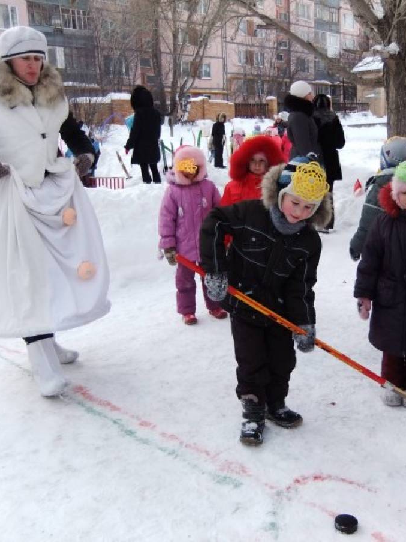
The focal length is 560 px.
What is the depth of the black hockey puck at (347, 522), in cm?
230.5
